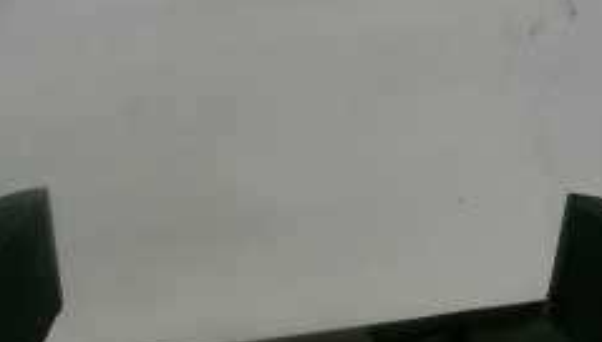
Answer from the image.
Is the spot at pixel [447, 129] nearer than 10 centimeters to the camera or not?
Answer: no
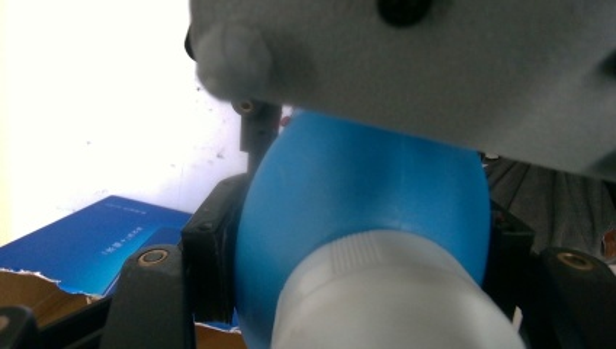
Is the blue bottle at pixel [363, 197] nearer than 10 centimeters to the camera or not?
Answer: yes
